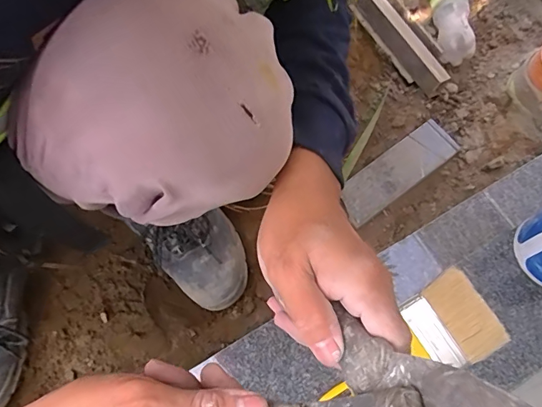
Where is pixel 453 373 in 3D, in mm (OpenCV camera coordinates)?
(86, 80, 194)

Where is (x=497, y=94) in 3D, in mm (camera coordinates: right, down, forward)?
(367, -174, 700)

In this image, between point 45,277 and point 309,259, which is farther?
point 45,277

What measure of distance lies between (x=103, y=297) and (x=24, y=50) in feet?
1.523

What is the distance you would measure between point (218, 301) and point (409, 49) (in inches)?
19.96

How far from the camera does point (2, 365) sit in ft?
1.884

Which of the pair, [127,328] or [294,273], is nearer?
[294,273]

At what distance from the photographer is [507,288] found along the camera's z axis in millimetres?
508

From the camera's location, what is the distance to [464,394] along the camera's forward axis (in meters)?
0.188

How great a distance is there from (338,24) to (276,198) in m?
0.162

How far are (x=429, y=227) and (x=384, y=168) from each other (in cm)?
17.9

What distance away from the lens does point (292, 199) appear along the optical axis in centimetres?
27.2

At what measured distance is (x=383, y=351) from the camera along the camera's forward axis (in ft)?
0.728

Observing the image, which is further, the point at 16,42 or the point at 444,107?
the point at 444,107

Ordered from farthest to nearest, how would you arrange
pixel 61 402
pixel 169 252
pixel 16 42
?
pixel 169 252, pixel 16 42, pixel 61 402

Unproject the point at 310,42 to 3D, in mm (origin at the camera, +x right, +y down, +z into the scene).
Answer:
(30, -117, 336)

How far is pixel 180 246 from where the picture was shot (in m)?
0.604

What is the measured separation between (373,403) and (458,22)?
70.4cm

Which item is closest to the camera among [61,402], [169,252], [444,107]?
[61,402]

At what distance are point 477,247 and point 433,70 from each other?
32.2 centimetres

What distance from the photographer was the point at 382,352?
22.2 cm

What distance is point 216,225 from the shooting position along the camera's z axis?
2.065ft

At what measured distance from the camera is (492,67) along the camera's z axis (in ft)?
2.410
